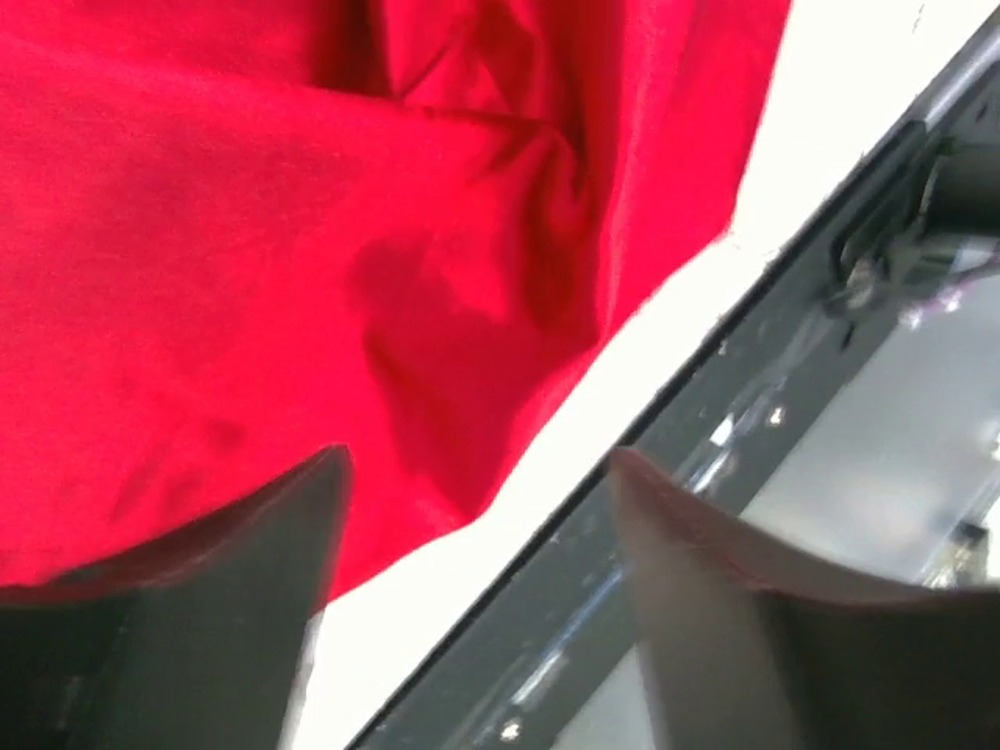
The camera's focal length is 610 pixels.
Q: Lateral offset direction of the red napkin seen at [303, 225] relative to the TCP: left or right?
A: left
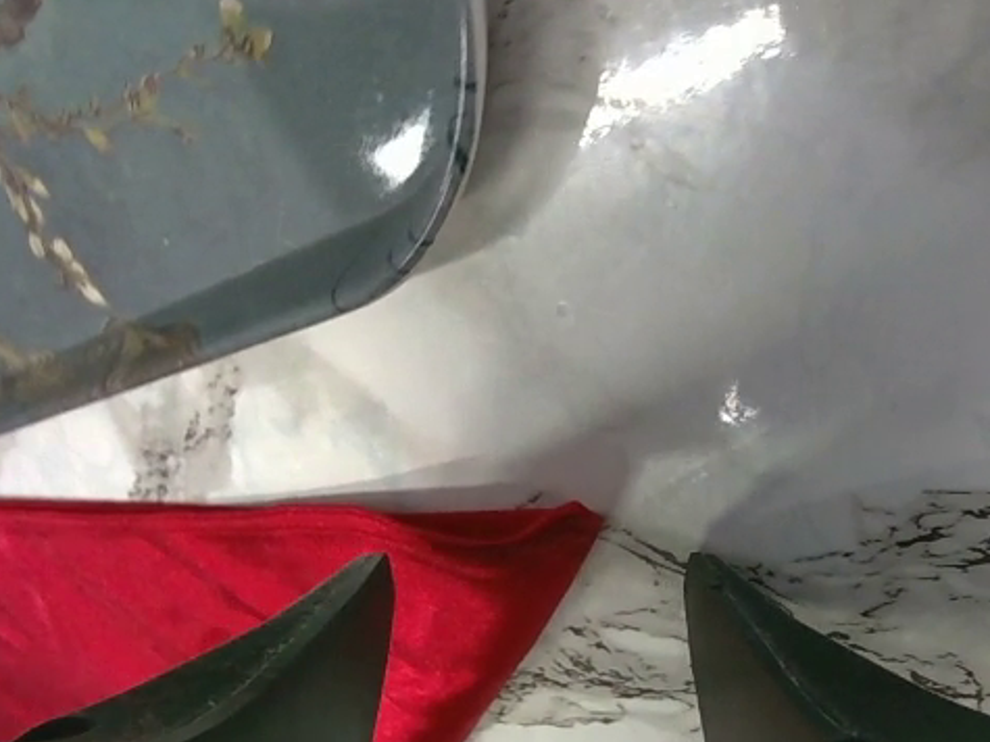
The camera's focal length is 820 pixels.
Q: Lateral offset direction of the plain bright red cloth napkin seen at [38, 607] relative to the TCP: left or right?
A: left
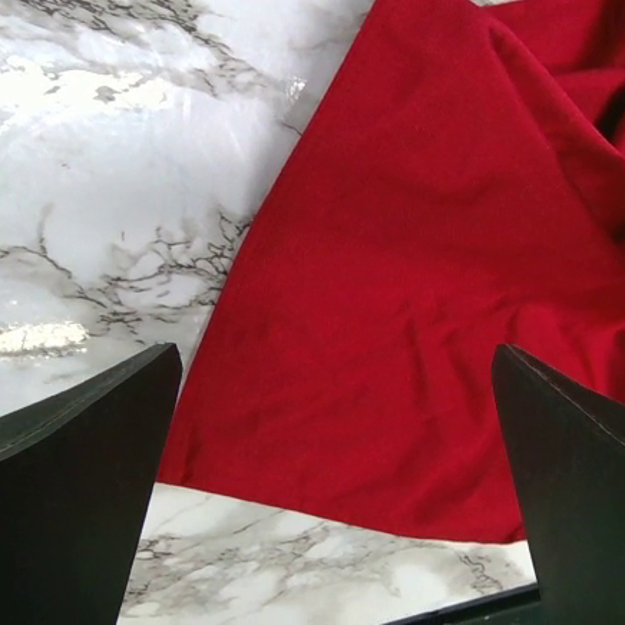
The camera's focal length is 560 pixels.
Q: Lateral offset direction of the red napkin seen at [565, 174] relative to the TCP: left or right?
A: right
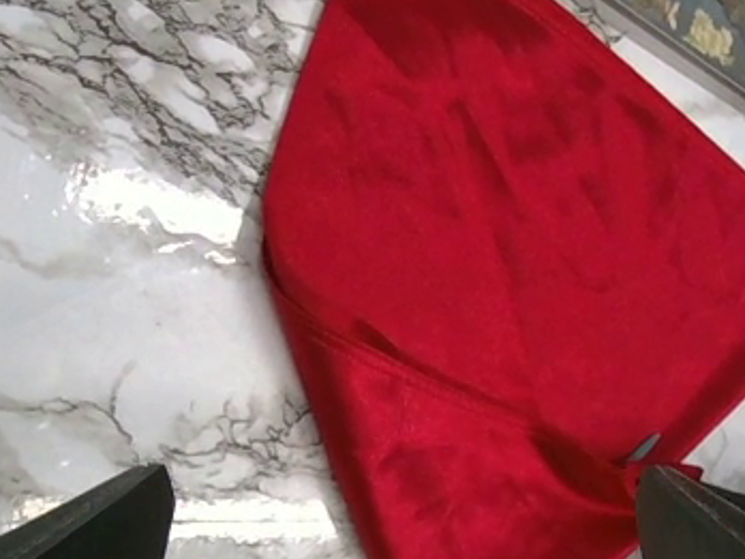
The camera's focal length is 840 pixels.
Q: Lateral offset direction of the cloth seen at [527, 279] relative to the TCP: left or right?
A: right
